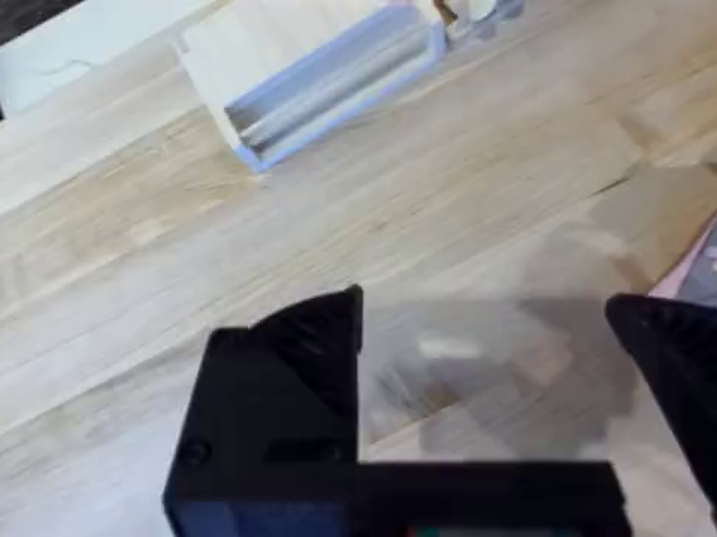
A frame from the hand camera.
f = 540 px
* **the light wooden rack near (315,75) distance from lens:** 0.433 m
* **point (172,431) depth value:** 0.422 m
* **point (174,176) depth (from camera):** 0.472 m
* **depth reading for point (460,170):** 0.429 m
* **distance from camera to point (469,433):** 0.385 m
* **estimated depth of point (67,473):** 0.430 m
